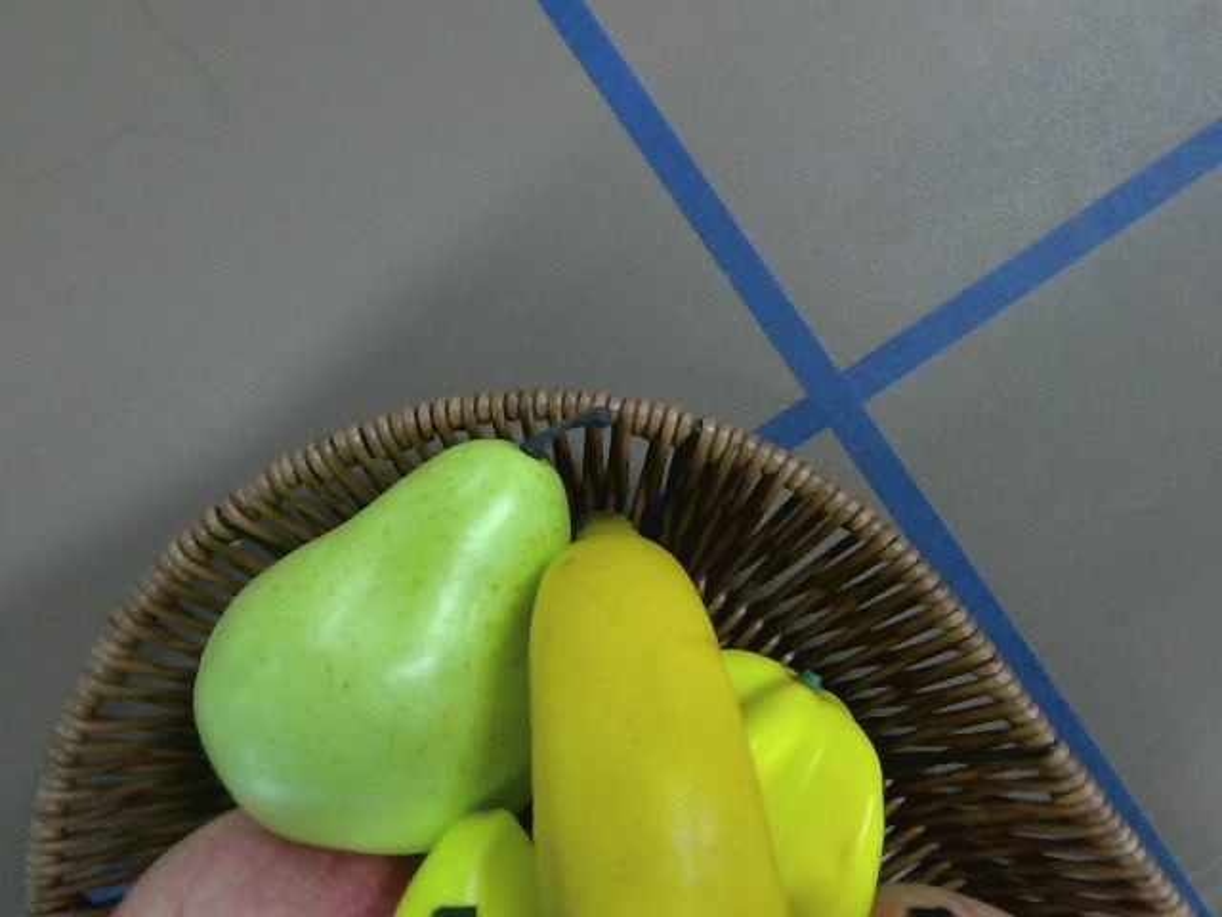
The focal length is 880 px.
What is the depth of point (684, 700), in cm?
14.7
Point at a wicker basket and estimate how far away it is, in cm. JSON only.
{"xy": [808, 581], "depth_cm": 20.7}
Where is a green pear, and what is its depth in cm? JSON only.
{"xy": [363, 702], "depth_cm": 16.1}
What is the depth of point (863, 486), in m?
0.233
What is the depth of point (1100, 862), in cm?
19.3
